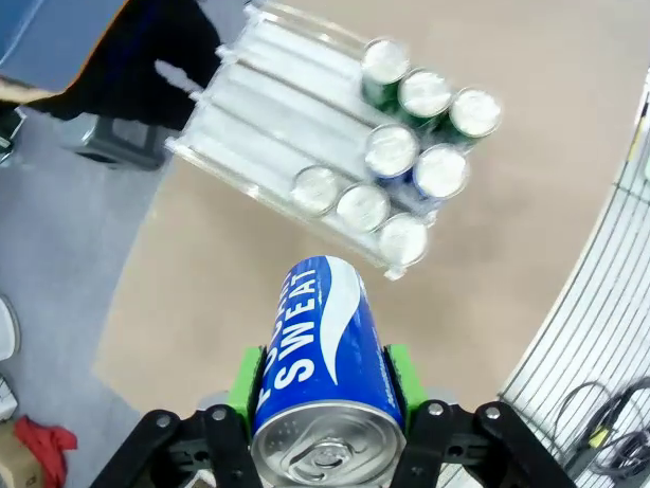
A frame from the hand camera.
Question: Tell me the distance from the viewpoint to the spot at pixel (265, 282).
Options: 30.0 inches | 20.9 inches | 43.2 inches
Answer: 20.9 inches

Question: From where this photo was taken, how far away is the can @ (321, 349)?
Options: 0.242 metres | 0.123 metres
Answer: 0.123 metres

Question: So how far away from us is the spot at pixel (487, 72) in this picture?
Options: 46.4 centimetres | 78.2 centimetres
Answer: 46.4 centimetres

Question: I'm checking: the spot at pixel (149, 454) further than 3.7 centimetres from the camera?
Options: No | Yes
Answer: Yes

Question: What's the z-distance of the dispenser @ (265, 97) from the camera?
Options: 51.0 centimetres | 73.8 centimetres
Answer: 51.0 centimetres

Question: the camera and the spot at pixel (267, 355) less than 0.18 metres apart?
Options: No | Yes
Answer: Yes

